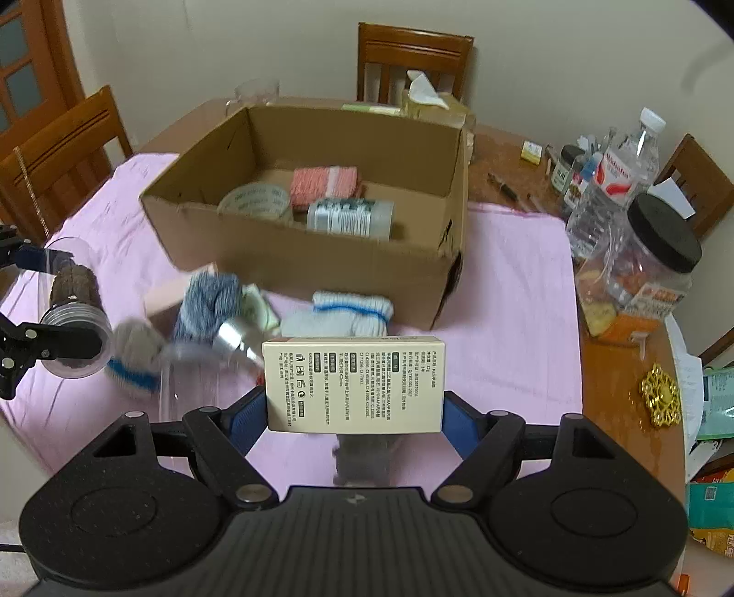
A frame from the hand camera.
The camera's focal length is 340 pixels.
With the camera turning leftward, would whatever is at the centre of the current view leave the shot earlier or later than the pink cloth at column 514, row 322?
later
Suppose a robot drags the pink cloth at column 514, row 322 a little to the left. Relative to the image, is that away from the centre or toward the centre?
toward the centre
